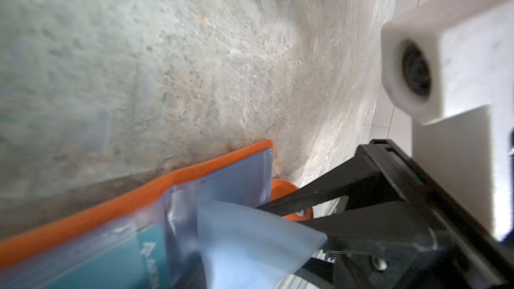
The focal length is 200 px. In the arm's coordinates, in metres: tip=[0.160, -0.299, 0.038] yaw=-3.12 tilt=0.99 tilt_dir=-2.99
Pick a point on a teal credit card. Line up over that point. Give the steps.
Teal credit card: at (118, 283)
Going straight down, the gripper lands at: (221, 237)
Gap right in the image ≈ -0.048 m
Gap up in the image ≈ 0.027 m (as if seen from straight overhead; perspective puts the point's pixel below the landing spot)
Image right, in the arm's axes = (cos(yaw), sin(yaw)) = (cos(-3.12), sin(-3.12)) = (-1.000, -0.022)
Image up, in the arm's axes = (-sin(yaw), cos(yaw)) = (0.022, -1.000)
Move = gap right × image right + gap up × image up = -0.048 × (-1.000, -0.022) + 0.027 × (0.022, -1.000) = (0.049, -0.026) m
New position = tip + move = (0.160, -0.299) + (0.049, -0.026) = (0.209, -0.325) m
Length of the move = √(0.049² + (-0.026)²) = 0.055 m
Lined up already (within 0.02 m)? 0.055 ≥ 0.02, so no
